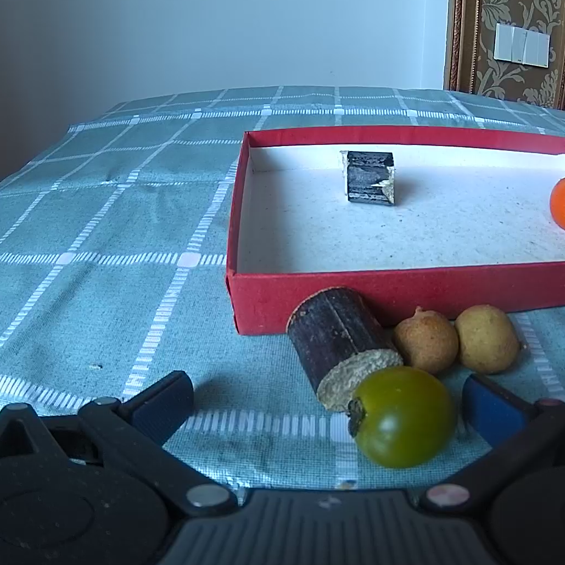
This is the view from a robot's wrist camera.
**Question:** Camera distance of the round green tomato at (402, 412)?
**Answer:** Estimated at 11.4cm.

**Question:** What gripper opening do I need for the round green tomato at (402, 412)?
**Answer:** Approximately 3.2cm.

